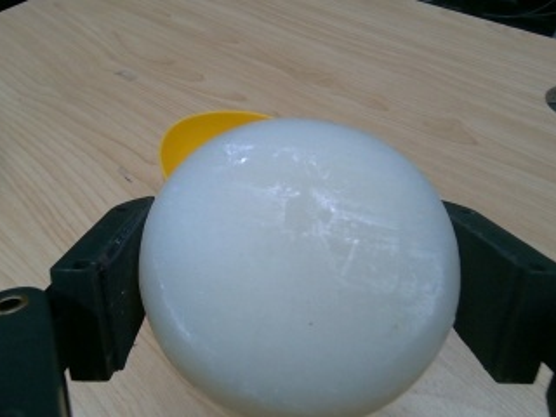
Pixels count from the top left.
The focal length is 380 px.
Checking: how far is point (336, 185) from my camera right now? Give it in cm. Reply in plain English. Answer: Close to 7.5 centimeters.
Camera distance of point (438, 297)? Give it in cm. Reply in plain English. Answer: Around 7.1 centimeters.
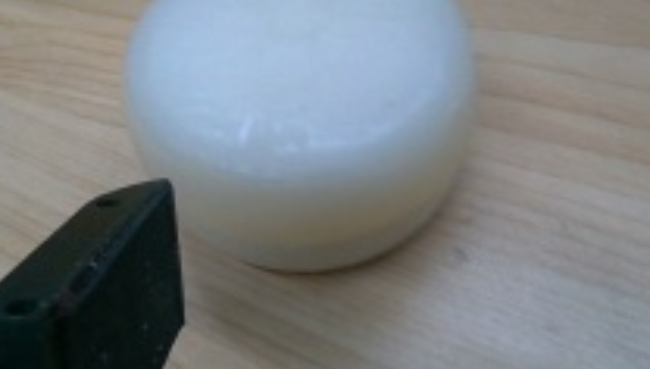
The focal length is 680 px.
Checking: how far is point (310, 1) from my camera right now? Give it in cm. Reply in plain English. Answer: Close to 12.6 centimeters.
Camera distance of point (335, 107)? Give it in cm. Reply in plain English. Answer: Around 11.4 centimeters.
